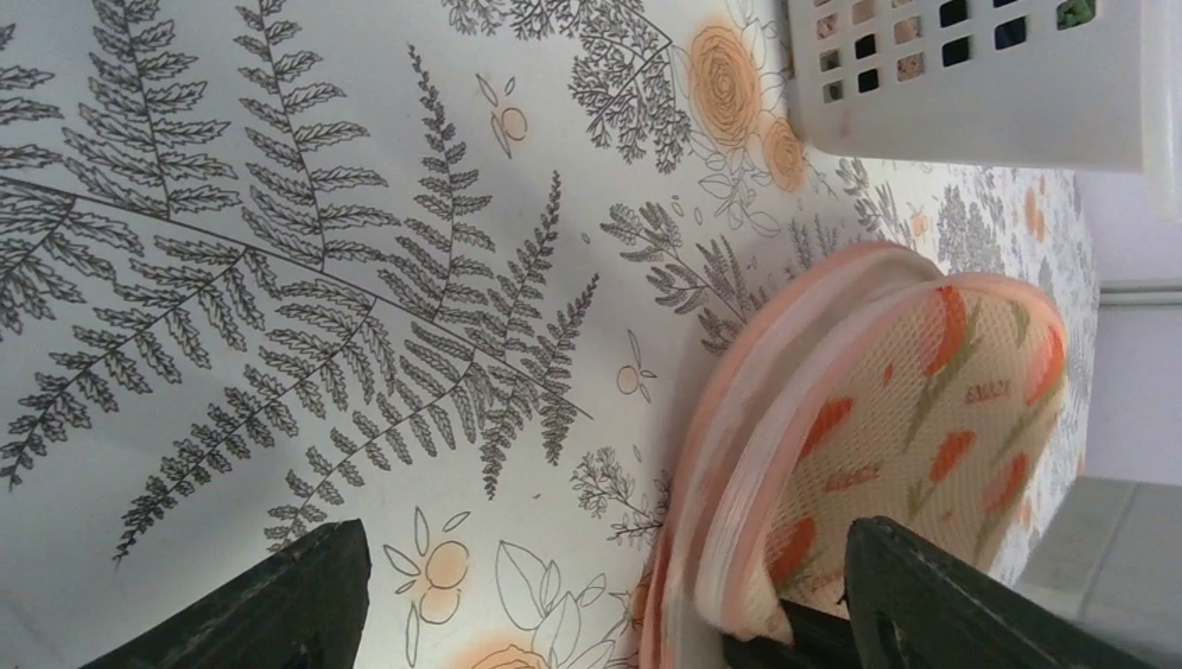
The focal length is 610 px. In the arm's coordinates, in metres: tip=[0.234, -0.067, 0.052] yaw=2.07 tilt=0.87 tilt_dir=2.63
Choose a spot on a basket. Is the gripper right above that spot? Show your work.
Basket: pixel (941, 80)
Where the gripper would land: (447, 492)
Error right in the picture: about 0.134 m
Error up in the picture: about 0.106 m
Picture right, in the arm's axes = (cos(yaw), sin(yaw)) = (cos(2.07), sin(2.07)) = (-0.479, 0.878)
Picture up, in the arm's axes = (-sin(yaw), cos(yaw)) = (-0.878, -0.479)
Move = error right * picture right + error up * picture up = 0.134 * (-0.479, 0.878) + 0.106 * (-0.878, -0.479) = (-0.157, 0.067) m
Target = tip + move = (0.234, -0.067) + (-0.157, 0.067) = (0.077, 0.000) m
Distance to move = sqrt((-0.157)^2 + 0.067^2) = 0.171 m
Lined up (within 0.02 m)? 0.171 >= 0.02, so no
